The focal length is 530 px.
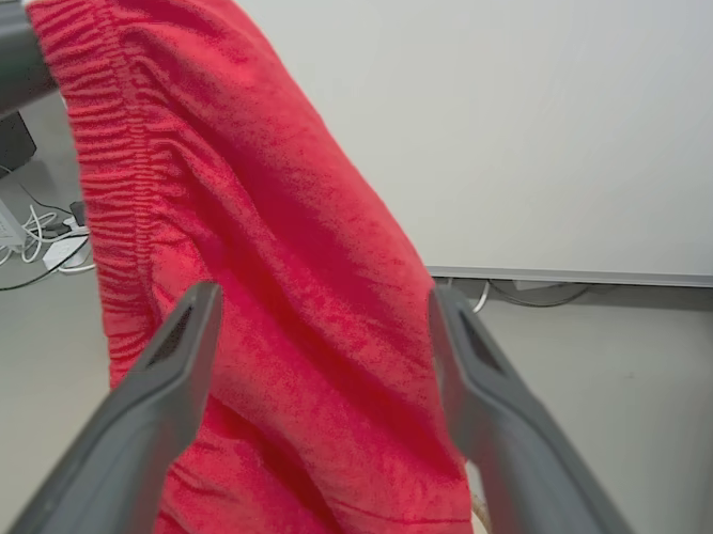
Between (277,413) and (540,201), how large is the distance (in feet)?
2.220

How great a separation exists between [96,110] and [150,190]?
1.9 cm

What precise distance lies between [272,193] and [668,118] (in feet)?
2.180

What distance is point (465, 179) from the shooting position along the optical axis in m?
0.743

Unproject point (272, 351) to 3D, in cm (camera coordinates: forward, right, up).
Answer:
(12.6, -2.1, -2.1)

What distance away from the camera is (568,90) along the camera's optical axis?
64.1 centimetres

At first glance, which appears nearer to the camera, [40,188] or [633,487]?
[633,487]

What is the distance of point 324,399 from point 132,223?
2.49 inches

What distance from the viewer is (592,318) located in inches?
31.84

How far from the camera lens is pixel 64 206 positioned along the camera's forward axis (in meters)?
1.502

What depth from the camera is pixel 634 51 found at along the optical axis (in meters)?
0.598

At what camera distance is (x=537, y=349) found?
77.2 centimetres

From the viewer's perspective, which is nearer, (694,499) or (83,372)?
(694,499)

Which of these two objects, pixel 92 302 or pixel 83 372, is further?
pixel 92 302

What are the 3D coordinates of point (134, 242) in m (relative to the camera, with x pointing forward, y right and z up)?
(0.113, -0.050, 0.005)

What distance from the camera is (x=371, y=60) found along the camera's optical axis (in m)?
0.679

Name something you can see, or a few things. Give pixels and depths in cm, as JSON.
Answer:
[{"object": "hanging garment", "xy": [311, 341], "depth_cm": 12.7}]

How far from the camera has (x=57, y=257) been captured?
3.962 ft
